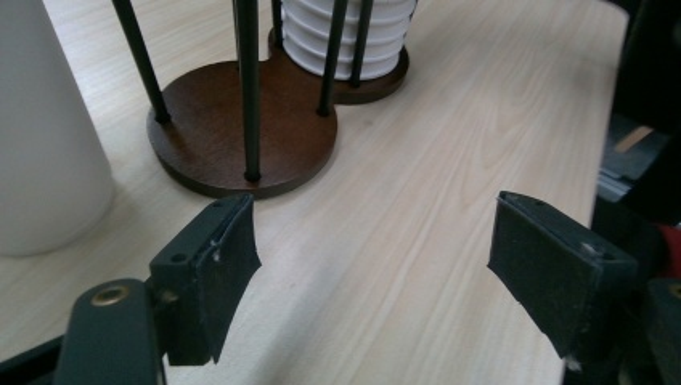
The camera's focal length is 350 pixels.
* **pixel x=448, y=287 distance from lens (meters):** 0.175
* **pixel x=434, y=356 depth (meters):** 0.155
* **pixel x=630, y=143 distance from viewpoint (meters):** 1.327
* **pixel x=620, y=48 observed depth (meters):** 0.366
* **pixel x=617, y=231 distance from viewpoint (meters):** 0.290
